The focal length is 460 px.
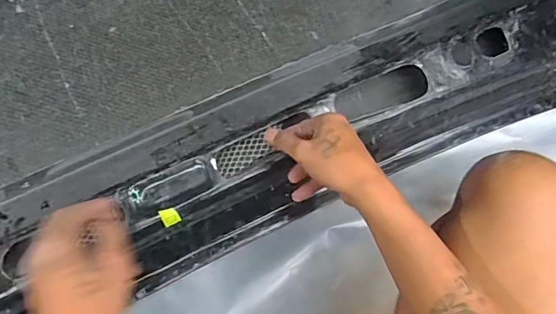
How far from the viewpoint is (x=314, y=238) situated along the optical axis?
570 millimetres

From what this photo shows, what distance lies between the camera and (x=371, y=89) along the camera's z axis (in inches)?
24.74

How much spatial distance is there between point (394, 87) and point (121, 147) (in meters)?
0.369

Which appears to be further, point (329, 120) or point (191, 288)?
point (191, 288)

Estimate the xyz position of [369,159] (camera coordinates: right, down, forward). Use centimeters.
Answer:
(8.5, 0.2, 43.2)

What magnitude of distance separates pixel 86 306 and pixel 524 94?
1.935 ft

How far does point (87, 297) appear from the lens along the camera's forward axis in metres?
0.335

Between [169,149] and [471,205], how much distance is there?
0.331 metres

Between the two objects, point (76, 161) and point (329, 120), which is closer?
point (329, 120)

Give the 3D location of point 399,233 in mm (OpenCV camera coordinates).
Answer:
(103, 65, 393)

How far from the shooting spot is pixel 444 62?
0.591 meters

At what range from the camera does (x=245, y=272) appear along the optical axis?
1.821 feet

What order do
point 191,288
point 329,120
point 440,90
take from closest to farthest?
point 329,120
point 191,288
point 440,90

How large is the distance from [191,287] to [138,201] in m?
0.118

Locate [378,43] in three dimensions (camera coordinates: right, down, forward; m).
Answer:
(0.135, -0.151, 0.618)

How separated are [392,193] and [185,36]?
1.283 ft

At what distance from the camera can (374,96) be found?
0.632 metres

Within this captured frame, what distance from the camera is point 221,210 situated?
53.5cm

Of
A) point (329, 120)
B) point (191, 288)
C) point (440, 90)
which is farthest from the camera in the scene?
point (440, 90)

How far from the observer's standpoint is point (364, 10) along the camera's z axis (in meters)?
0.662

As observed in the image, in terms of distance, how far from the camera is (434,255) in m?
0.383

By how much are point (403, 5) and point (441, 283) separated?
0.435 m

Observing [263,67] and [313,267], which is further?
[263,67]
